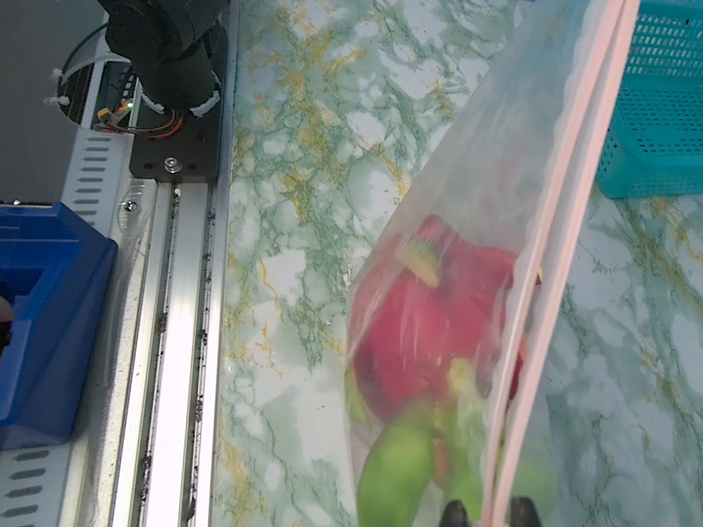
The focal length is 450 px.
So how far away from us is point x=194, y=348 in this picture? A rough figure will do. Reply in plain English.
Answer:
The depth at point x=194, y=348 is 41 cm.
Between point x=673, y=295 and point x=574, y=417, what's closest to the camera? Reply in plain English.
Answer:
Weighing point x=673, y=295 against point x=574, y=417 for camera distance, the nearer is point x=574, y=417.
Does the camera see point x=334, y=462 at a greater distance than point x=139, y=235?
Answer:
no
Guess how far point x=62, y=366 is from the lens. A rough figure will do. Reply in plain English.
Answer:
Seen from the camera, point x=62, y=366 lies at a depth of 37 cm.
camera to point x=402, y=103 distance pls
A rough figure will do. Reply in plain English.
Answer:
From the viewpoint of this photo, point x=402, y=103 is 54 cm away.
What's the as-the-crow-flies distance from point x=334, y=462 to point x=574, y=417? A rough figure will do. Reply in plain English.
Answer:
The actual distance between point x=334, y=462 and point x=574, y=417 is close to 22 cm.
